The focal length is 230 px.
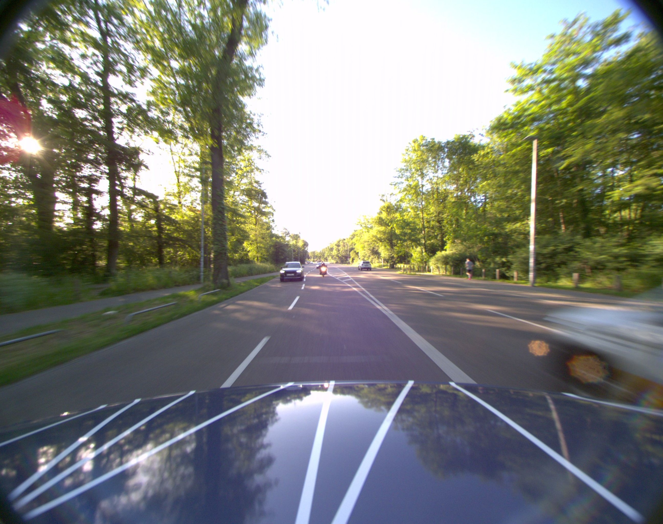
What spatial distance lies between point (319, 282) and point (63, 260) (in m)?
17.0

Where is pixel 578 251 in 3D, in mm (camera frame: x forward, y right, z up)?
(13491, 14214, 757)

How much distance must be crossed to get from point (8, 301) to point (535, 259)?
22497 mm

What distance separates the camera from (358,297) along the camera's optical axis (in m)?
11.0

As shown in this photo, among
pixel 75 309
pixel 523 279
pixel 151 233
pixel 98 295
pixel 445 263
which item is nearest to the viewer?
pixel 75 309

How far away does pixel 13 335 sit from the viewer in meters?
5.55

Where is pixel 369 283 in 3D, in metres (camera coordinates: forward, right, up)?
(17.13, 2.67, -1.39)

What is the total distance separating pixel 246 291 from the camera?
13373mm

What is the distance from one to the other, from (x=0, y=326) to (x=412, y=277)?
23.0 meters

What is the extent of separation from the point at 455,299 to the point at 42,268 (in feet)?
67.8

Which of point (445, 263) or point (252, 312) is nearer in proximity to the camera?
point (252, 312)

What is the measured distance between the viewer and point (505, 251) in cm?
1755

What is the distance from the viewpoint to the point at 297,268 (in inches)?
804

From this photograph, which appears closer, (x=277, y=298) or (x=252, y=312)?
(x=252, y=312)

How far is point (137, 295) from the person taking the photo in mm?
11304

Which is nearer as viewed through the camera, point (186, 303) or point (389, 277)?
point (186, 303)

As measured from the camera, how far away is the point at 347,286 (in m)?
15.3

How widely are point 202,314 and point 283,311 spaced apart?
281 centimetres

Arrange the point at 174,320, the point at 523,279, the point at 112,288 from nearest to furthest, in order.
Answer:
1. the point at 174,320
2. the point at 112,288
3. the point at 523,279

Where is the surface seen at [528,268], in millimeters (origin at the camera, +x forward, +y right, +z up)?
(15099, 12660, -222)

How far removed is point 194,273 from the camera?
16.6 meters

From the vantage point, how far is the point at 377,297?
10.7 meters

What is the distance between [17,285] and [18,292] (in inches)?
10.5
